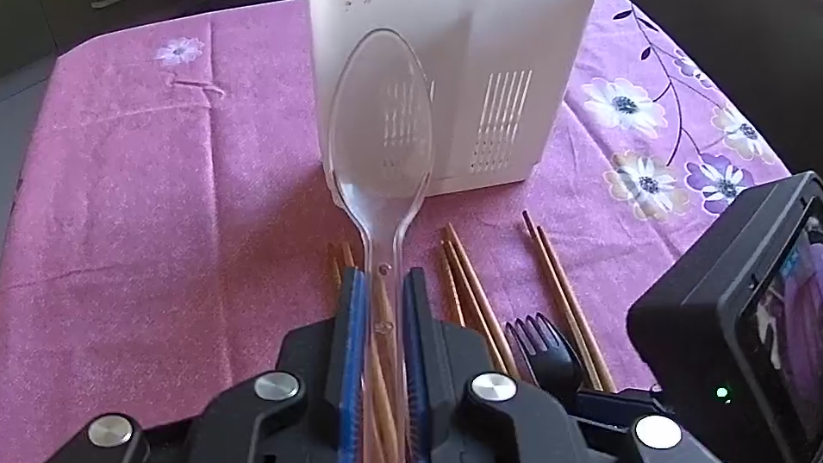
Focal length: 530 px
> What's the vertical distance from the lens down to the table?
25.4cm
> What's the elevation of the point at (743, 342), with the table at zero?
16.3cm
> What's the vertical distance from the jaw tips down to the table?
13.6cm
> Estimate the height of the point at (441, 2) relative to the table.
14.1cm
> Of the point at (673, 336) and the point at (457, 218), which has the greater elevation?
The point at (673, 336)
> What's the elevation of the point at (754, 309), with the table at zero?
16.3cm
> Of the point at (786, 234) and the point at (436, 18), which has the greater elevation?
The point at (786, 234)
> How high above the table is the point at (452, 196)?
0.0cm
